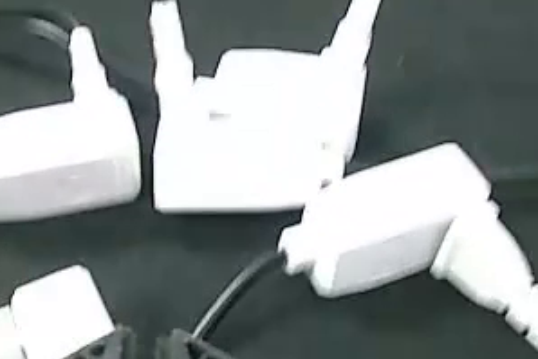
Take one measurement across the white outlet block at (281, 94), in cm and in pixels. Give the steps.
Actual size ≈ 6.1 cm
Edge pixels: (157, 98), (363, 93)
Apparent size = sqrt((363 - 157)^2 + (98 - 93)^2) = 206 px
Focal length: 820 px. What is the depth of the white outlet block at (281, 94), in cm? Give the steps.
Depth = focal length * actual size / apparent size = 820 * 6.1 / 206 = 24.3 cm
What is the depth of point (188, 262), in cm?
23.1
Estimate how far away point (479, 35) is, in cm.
28.2
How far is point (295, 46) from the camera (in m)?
0.28
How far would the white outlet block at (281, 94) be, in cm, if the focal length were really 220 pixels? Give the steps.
Depth = focal length * actual size / apparent size = 220 * 6.1 / 206 = 6.5 cm
